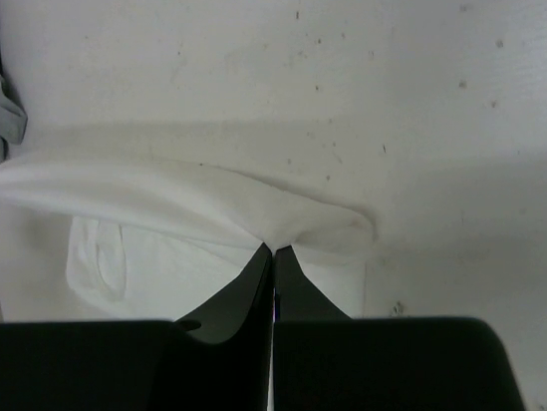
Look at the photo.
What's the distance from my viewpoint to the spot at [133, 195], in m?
Around 0.27m.
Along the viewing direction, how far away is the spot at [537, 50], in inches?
Around 5in.
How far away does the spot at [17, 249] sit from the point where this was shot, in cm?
Around 57cm.
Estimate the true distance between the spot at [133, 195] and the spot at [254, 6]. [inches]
Around 6in.
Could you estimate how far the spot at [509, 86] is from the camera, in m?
Around 0.15m.
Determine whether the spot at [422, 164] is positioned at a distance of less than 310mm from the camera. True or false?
True.
